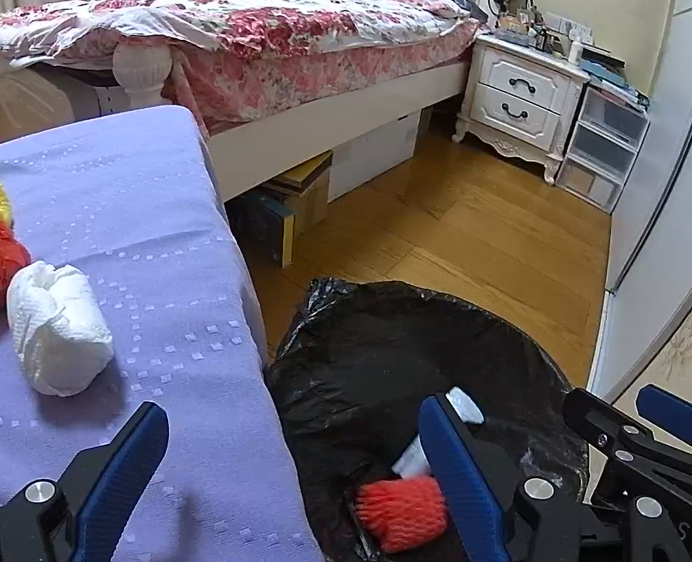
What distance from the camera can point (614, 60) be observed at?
4.982 feet

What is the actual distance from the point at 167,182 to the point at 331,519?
10.51 inches

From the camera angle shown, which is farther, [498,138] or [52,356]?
[498,138]

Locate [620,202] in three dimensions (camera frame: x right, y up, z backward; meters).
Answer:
(1.240, 0.357, -1.569)

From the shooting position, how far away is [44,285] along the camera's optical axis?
0.136m

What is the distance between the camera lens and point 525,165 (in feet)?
6.200

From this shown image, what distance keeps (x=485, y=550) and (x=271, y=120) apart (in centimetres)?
91.4

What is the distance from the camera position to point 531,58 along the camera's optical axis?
1.510 metres

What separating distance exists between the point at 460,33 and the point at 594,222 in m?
0.962

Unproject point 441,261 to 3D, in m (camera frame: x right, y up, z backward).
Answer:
(0.283, 0.057, -1.222)

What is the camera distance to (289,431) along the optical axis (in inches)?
11.95

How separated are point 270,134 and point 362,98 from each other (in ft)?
1.245

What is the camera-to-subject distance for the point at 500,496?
7.5 cm

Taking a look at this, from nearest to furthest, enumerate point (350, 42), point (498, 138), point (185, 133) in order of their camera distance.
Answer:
point (185, 133) → point (350, 42) → point (498, 138)

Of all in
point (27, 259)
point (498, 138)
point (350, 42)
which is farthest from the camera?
point (498, 138)

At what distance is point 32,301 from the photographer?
4.75 inches

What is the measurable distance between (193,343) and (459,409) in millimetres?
280

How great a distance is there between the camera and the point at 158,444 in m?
0.102

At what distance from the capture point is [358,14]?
38.08 inches

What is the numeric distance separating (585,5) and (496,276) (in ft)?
5.328

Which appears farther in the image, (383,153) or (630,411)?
(383,153)

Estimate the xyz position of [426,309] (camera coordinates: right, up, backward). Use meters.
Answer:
(0.077, -0.027, -0.395)

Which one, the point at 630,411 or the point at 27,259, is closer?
the point at 27,259
